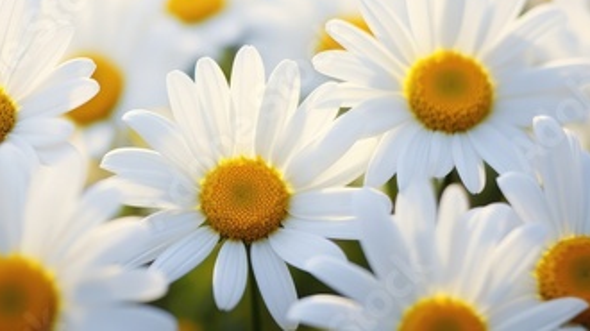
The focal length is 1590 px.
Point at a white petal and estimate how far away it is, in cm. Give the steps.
Pixel: (229, 274)
Edge pixels: (226, 310), (235, 240)
Size in the image = √((235 − 226)² + (310 − 240)²) = 71 px
Actual size ≈ 1.2 cm
Distance = focal length × actual size / size in the image = 1590 × 1.2 / 71 = 26.9 cm
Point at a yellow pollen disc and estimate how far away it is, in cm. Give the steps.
Pixel: (244, 199)
Edge pixels: (201, 192), (286, 206)
Size in the image = √((286 − 201)² + (206 − 192)²) = 86 px
Actual size ≈ 1.5 cm
Distance = focal length × actual size / size in the image = 1590 × 1.5 / 86 = 27.7 cm
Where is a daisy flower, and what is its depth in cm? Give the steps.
Pixel: (446, 77)
Edge pixels: (338, 120), (560, 24)
Size in the image = √((560 − 338)² + (120 − 24)²) = 242 px
Actual size ≈ 4.4 cm
Distance = focal length × actual size / size in the image = 1590 × 4.4 / 242 = 28.9 cm
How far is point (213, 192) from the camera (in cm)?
27.1
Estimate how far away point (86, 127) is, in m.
0.324
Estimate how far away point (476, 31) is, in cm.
29.8
